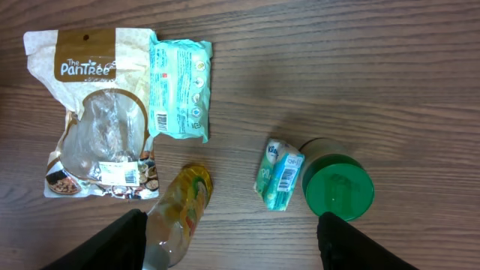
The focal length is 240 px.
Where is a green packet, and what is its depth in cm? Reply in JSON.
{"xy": [178, 56], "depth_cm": 27.1}
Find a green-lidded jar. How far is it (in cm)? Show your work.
Pixel: (337, 184)
Endpoints: (308, 204), (354, 159)
Apparent size = √((354 - 308)² + (204 - 159)²) = 64 px
True size ≈ 6.3 cm
Distance = focal length × true size / apparent size = 240 × 6.3 / 64 = 23.6 cm
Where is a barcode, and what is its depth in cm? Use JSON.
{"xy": [289, 172], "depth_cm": 27.3}
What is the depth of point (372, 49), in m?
0.27
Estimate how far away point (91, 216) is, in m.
0.38
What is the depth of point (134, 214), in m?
0.08
